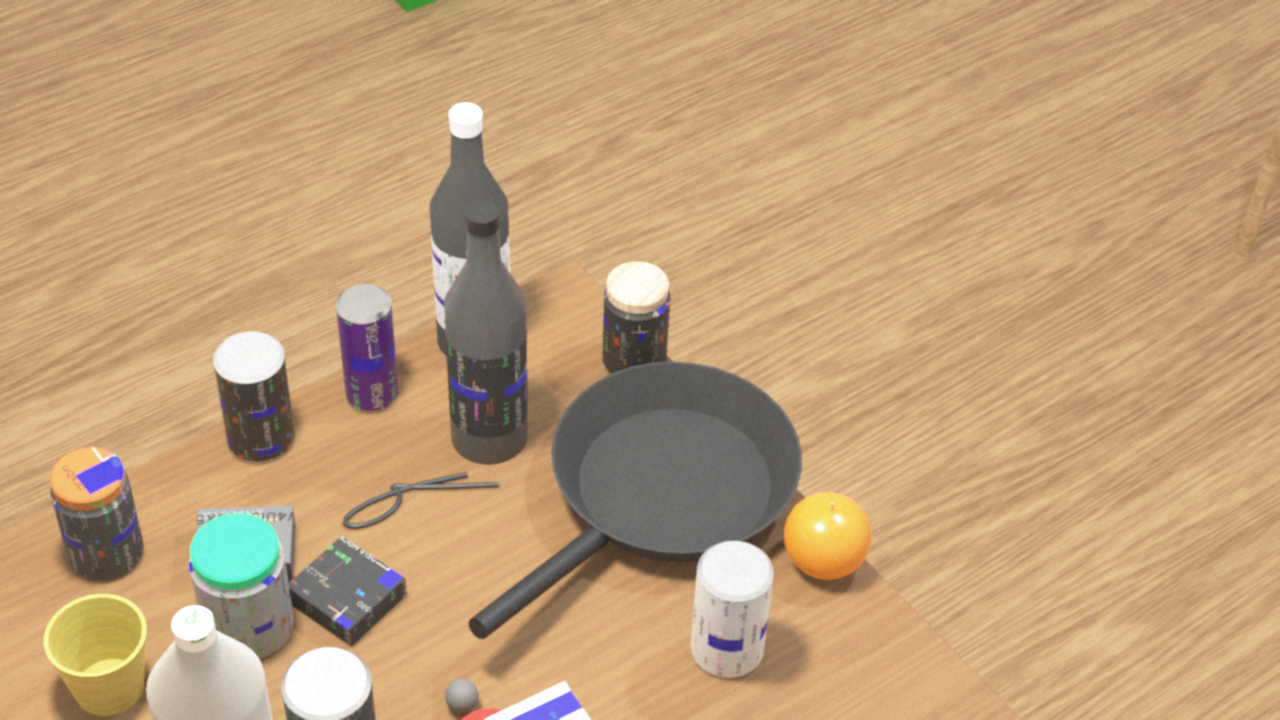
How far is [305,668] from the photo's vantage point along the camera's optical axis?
174.3 centimetres

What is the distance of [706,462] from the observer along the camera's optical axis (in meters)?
2.049

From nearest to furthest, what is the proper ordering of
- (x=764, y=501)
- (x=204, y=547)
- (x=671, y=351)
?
(x=204, y=547) < (x=764, y=501) < (x=671, y=351)

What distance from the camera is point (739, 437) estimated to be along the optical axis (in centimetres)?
207.2

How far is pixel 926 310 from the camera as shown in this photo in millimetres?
3515

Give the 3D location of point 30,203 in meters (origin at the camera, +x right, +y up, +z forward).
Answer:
(-1.054, 0.271, 3.625)

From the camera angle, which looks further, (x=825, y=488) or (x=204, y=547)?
(x=825, y=488)

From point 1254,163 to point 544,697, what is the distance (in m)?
2.539

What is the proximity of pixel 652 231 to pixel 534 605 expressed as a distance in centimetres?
175.8

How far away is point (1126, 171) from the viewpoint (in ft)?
12.373

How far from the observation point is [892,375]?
134.31 inches

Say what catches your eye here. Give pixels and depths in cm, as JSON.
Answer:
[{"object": "pan", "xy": [663, 470], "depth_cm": 204.0}, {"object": "box", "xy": [346, 590], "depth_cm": 190.2}]

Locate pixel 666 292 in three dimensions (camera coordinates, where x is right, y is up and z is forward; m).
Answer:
(0.026, 0.066, 2.054)

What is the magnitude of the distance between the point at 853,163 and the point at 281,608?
6.935 ft

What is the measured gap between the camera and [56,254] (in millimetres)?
3541

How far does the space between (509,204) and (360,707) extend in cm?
201.4

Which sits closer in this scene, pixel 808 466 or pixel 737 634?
pixel 737 634

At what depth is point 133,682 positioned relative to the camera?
5.951 feet
